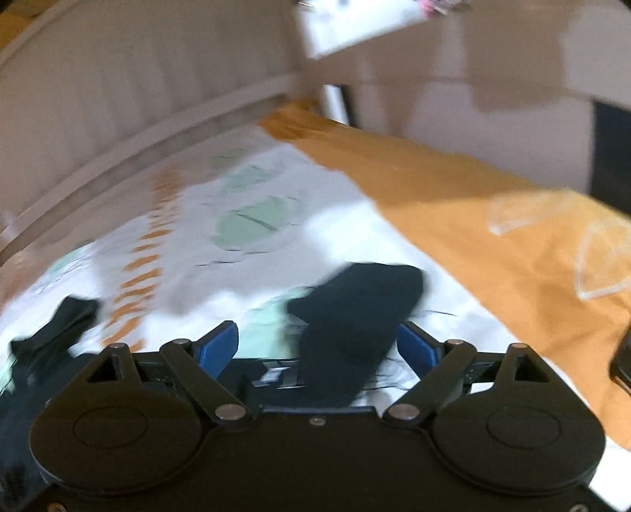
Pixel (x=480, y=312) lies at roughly 19.1 cm from the camera.
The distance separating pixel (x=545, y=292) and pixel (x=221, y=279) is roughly 33.7 cm.
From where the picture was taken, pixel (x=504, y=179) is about 29.2 cm away.
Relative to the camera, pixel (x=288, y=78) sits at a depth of 92.1 cm.
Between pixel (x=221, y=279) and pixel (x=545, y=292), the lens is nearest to pixel (x=545, y=292).
